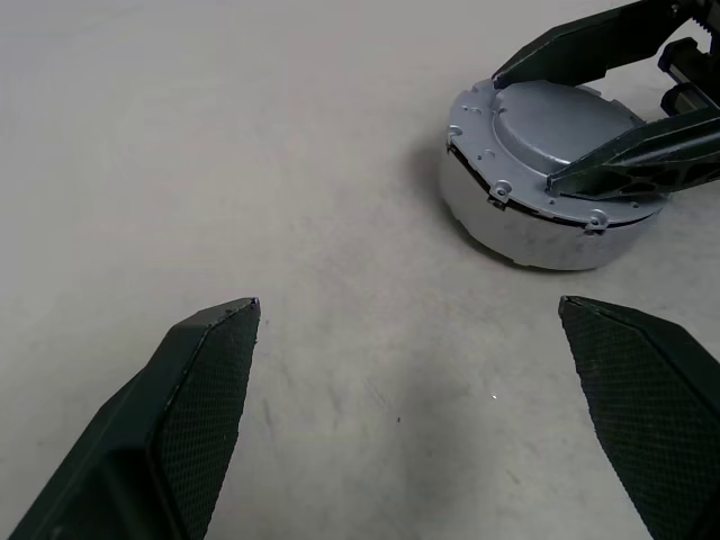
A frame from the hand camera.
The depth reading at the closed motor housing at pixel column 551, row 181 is 15 centimeters.
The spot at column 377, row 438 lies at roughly 14 centimeters from the camera.
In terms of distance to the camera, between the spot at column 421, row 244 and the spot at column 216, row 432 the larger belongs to the spot at column 421, row 244.
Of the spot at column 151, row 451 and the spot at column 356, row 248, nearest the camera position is the spot at column 151, row 451.
